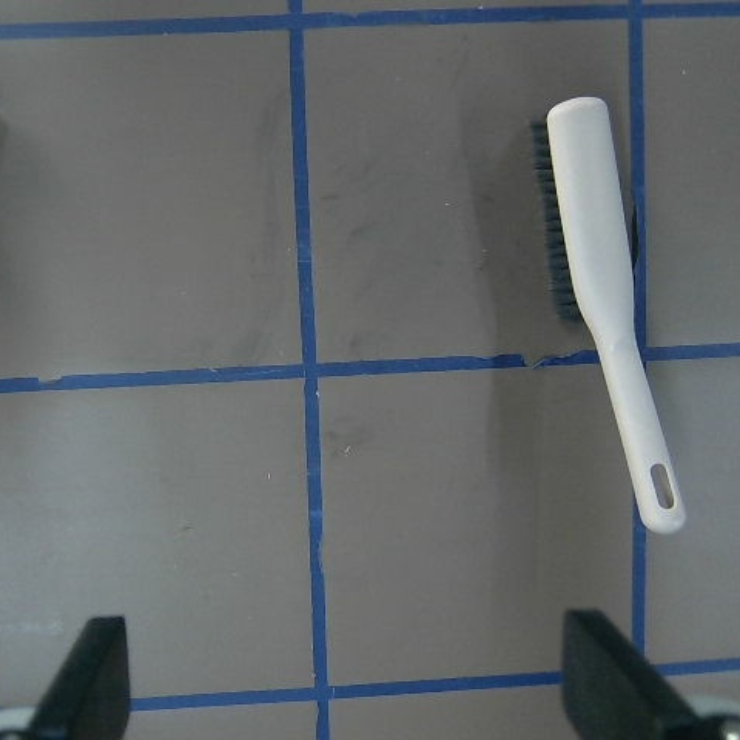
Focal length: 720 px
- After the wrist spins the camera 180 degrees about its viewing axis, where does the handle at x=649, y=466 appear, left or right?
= left
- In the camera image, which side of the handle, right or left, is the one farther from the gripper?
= right
